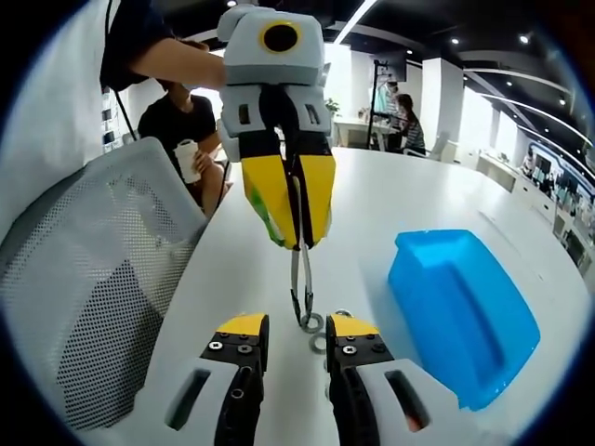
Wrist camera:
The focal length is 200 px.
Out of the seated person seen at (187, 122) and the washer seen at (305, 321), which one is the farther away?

The seated person

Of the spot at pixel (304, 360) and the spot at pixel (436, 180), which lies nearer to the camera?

The spot at pixel (304, 360)

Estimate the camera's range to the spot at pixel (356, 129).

196.6 centimeters

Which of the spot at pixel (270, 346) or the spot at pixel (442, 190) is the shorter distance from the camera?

The spot at pixel (270, 346)

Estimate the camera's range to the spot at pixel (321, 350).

12.8 centimeters

